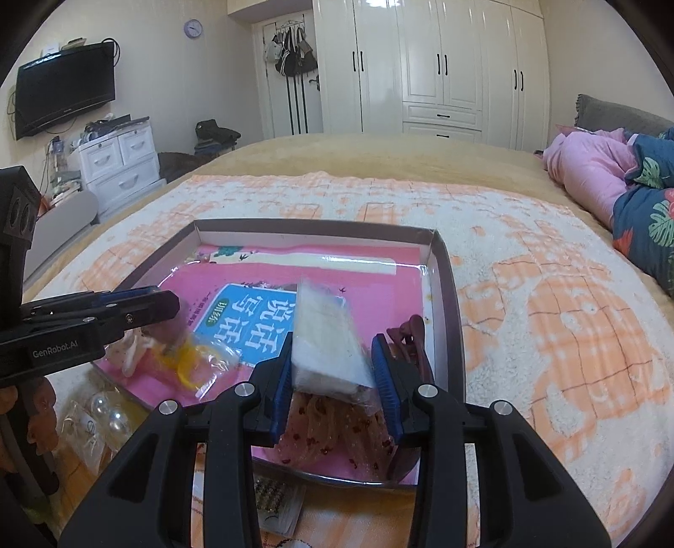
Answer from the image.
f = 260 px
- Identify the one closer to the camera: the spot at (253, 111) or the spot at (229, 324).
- The spot at (229, 324).
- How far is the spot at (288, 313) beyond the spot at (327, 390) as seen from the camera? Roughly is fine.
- 0.11 m.
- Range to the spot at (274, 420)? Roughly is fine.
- 0.07 m.
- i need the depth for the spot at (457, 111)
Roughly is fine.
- 1.87 m.
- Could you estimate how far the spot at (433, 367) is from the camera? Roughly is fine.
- 0.16 m.
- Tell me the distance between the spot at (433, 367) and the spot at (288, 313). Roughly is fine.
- 0.12 m.
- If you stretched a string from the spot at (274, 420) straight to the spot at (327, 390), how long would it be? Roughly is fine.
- 0.03 m.
